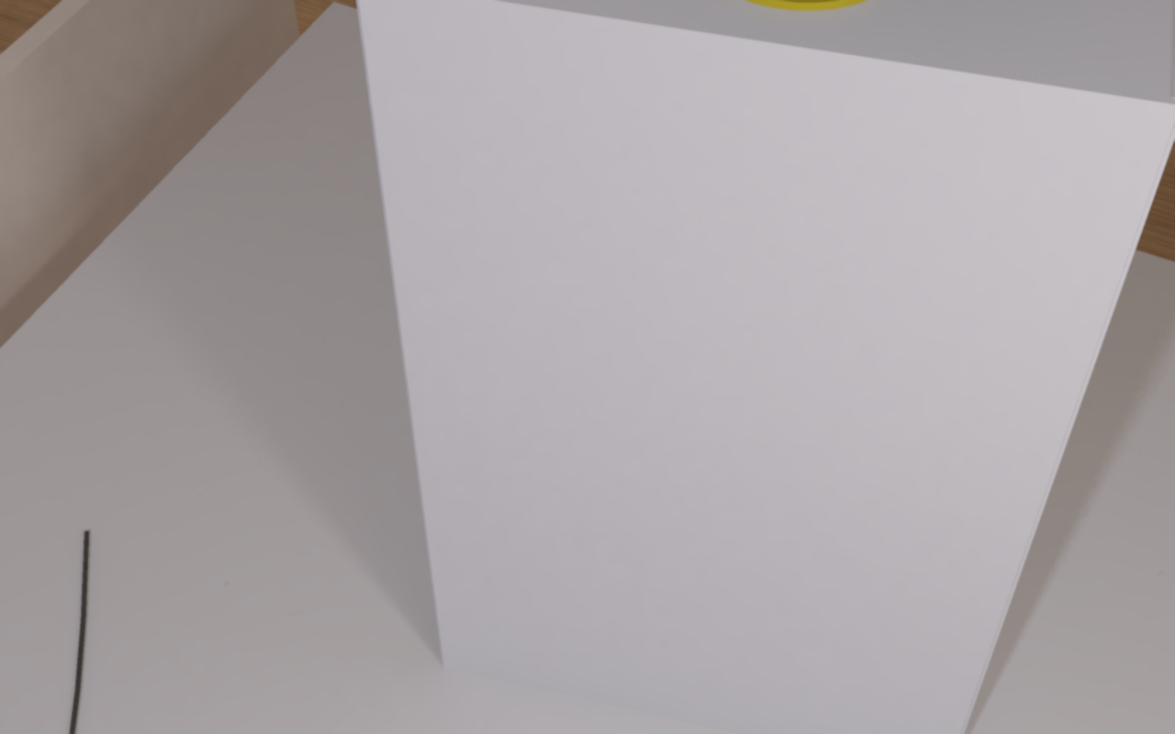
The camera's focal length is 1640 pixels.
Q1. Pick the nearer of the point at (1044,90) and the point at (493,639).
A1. The point at (1044,90).

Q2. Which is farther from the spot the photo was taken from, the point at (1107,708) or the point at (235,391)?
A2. The point at (235,391).

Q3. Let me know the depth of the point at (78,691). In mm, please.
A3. Roughly 1065 millimeters.

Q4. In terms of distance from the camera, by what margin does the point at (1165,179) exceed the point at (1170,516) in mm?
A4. Roughly 1260 millimeters.

